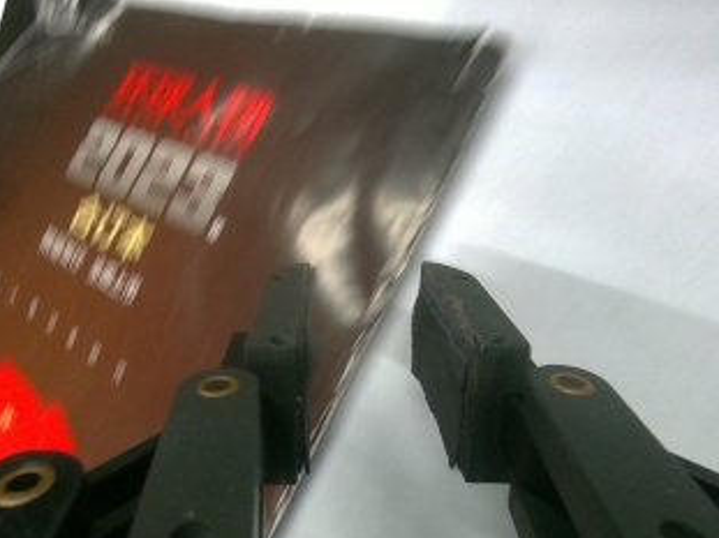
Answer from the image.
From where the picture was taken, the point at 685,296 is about 11.2 centimeters away.
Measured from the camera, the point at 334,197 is 14.8 centimeters away.
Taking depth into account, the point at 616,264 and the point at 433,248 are 4.2 centimeters apart.
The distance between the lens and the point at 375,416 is 12.4 centimeters.
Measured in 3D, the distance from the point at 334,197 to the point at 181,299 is 5.7 centimeters.
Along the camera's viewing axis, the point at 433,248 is 13.4 centimeters out.
